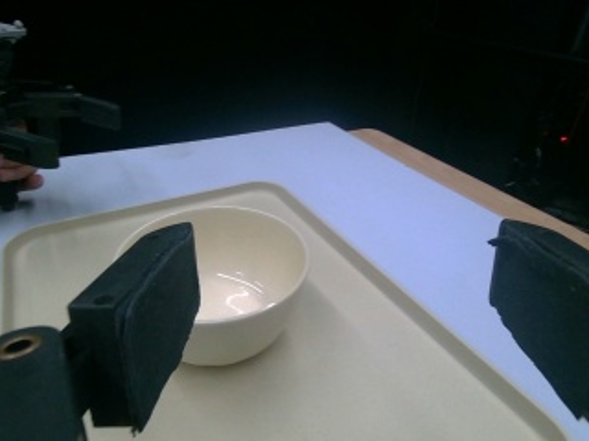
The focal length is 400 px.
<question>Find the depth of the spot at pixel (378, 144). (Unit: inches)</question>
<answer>26.3 in</answer>
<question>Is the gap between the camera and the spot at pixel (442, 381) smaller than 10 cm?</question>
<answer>no</answer>
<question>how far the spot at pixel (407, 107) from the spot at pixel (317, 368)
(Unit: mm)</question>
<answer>1355 mm</answer>
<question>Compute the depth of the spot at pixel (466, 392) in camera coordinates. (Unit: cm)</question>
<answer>24.6 cm</answer>
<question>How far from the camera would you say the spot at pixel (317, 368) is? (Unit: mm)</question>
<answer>259 mm</answer>
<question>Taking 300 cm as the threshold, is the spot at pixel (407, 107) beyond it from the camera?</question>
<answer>no</answer>
